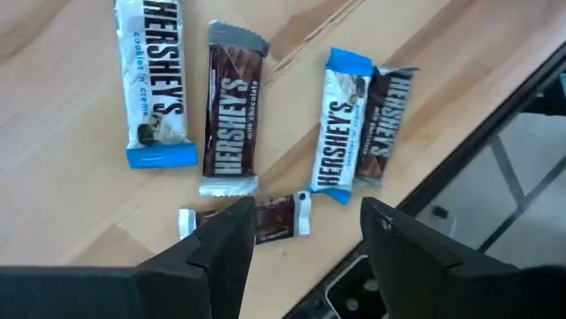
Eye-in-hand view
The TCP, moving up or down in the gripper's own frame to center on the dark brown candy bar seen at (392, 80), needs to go 4.2 cm up.
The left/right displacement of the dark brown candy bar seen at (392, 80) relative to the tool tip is 6.0 cm right.
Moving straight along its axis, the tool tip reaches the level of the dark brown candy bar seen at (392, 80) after 9.7 cm.
